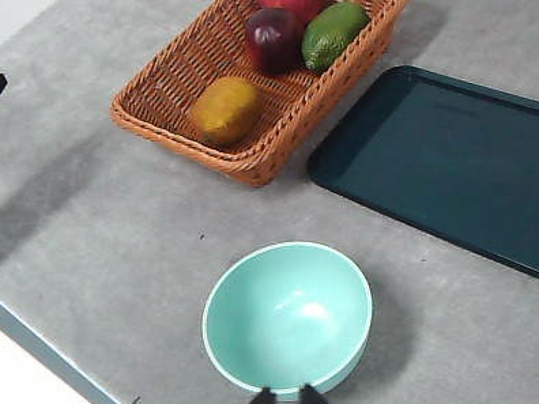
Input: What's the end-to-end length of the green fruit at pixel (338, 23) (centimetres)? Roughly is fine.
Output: about 7 cm
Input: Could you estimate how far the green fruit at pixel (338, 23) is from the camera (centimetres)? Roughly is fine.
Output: about 58 cm
